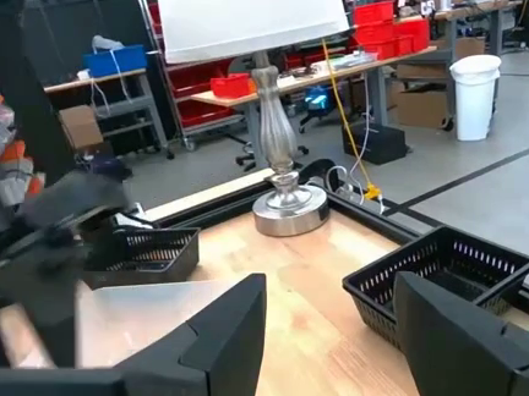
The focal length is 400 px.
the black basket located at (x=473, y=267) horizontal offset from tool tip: Right by 19 cm.
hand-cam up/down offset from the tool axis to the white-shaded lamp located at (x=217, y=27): Up by 10 cm.
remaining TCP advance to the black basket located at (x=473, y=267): 30 cm.
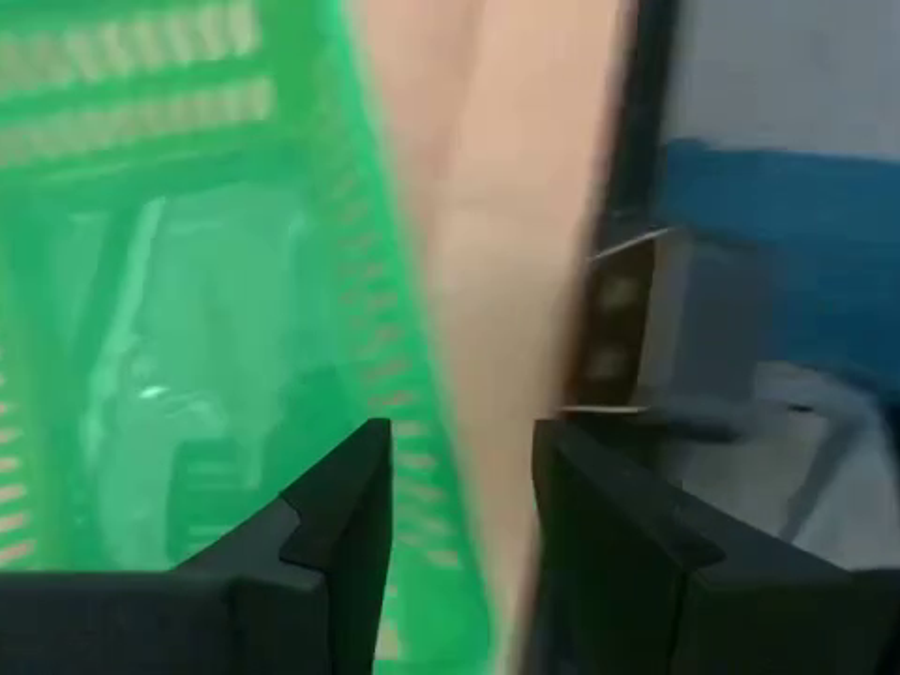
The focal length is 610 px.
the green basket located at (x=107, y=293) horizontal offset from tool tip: Left by 9 cm.
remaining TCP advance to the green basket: 6 cm.
